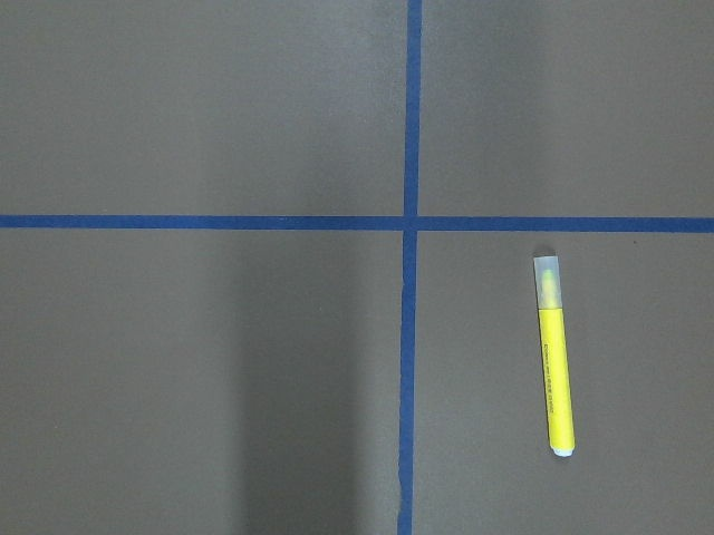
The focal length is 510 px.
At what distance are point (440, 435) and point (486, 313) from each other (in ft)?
0.302

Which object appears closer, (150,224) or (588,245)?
(588,245)

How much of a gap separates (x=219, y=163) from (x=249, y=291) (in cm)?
9.9

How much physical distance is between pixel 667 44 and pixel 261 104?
0.289 metres

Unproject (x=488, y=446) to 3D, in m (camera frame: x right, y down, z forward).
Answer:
(0.091, 0.126, 0.359)

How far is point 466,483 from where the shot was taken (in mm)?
360

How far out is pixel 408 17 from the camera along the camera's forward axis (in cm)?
37.3

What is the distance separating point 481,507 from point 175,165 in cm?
33.3

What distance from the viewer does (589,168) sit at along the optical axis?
358 mm

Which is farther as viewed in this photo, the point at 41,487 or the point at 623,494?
the point at 41,487

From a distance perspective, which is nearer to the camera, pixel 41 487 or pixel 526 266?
pixel 526 266

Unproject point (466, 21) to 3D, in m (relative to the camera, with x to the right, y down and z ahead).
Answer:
(0.079, -0.175, 0.368)

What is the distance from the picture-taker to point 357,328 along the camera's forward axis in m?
0.371

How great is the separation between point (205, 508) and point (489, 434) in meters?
0.213

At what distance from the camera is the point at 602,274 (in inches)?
13.97

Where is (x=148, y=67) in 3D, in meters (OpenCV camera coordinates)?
(-0.159, -0.151, 0.392)

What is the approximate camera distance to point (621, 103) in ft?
1.170

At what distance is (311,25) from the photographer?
0.380 m

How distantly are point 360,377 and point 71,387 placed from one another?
0.726ft

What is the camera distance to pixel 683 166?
0.351 metres

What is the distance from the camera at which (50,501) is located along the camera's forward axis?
0.390m
